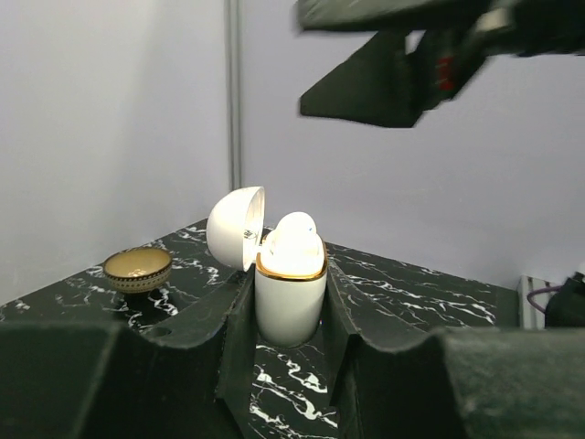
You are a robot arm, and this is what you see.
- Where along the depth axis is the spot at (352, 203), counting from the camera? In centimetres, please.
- 86.3 centimetres.
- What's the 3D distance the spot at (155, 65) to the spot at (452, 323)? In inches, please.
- 29.3 inches.
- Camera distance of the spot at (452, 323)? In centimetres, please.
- 57.5 centimetres.
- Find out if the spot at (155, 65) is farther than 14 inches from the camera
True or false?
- True.
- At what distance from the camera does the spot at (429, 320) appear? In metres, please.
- 0.581 metres.
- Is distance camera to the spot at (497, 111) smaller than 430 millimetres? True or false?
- False.
